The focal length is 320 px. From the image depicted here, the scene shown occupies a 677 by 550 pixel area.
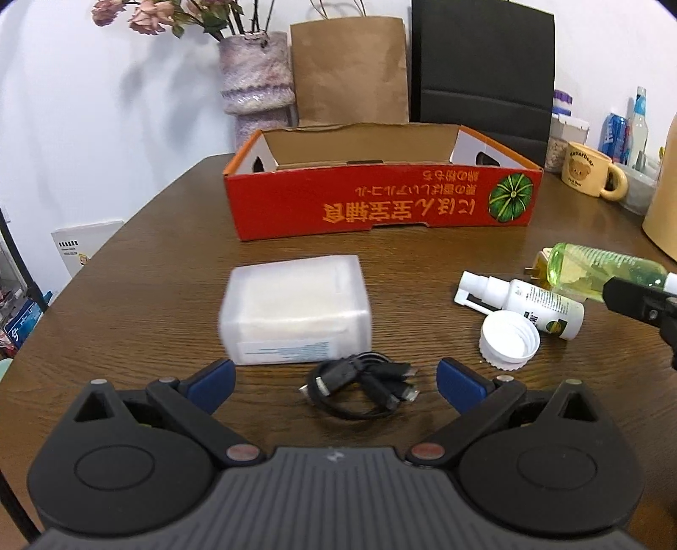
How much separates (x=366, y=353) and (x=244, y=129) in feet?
1.61

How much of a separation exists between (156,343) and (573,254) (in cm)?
29.5

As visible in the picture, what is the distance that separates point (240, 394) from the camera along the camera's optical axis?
17.2cm

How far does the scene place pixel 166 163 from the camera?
25.86 inches

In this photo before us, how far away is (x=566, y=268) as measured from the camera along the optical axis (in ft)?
0.53

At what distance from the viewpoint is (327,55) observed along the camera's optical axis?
18.06 inches

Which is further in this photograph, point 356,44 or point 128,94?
point 128,94

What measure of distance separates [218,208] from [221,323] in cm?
26.4

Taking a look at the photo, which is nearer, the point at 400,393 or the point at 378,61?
the point at 400,393

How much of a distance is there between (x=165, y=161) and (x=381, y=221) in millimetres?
630

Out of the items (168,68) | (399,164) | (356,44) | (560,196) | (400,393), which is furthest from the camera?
(168,68)

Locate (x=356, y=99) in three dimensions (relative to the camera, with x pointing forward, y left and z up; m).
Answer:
(0.493, -0.036, 0.326)

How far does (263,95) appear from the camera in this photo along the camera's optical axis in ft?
1.49

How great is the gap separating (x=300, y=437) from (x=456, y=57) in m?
0.56

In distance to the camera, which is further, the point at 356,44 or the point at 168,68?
the point at 168,68

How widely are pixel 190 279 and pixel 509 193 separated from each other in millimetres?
329

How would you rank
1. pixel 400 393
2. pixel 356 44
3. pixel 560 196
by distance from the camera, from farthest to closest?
pixel 356 44, pixel 560 196, pixel 400 393

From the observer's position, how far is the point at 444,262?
0.27 m

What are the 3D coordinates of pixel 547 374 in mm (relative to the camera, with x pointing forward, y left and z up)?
(167, -138, -60)

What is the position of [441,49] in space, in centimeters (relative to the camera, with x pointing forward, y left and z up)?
(39.0, -17.1, 38.0)

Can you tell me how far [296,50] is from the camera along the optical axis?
0.46m

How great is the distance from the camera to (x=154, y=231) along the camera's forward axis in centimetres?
34.7

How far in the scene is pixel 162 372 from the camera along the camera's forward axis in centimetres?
18.3
